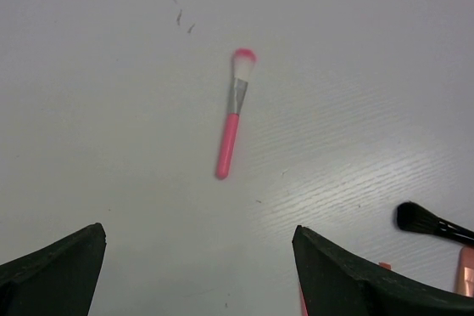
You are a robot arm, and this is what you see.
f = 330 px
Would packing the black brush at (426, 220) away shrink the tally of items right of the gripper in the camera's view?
yes

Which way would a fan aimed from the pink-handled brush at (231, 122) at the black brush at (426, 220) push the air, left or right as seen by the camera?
right

